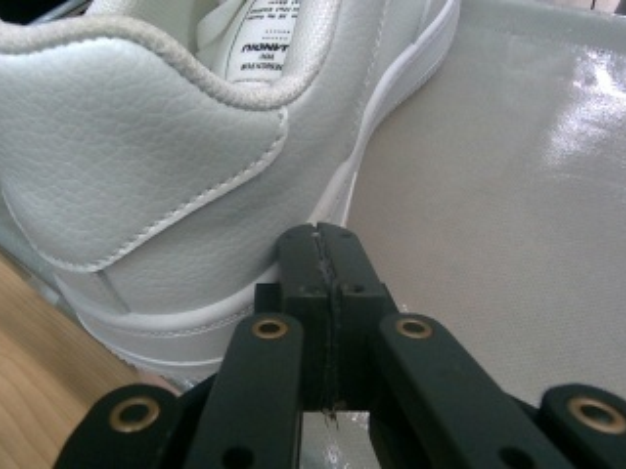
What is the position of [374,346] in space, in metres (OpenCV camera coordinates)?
(0.010, 0.019, 0.074)

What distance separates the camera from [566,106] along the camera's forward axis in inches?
7.91

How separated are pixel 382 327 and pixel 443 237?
104 millimetres

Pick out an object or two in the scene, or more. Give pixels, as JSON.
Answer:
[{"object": "white shoe", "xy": [149, 167]}]

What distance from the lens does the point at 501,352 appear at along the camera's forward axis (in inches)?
5.35

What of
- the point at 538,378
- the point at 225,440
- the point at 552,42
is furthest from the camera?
the point at 552,42

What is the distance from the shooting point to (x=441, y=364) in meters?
0.06

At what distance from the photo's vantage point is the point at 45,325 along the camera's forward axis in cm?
34.6

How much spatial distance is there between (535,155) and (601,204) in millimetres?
32

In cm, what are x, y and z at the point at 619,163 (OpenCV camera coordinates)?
(12.3, -2.9, 18.0)

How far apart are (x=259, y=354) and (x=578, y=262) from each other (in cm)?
13.9

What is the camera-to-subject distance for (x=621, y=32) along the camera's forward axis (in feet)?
0.73

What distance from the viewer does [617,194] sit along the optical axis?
6.78 inches

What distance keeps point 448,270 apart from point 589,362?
0.163 feet

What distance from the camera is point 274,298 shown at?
0.09m

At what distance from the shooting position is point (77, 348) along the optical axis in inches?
13.10

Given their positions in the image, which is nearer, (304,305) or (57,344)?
(304,305)

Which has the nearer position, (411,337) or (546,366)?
(411,337)
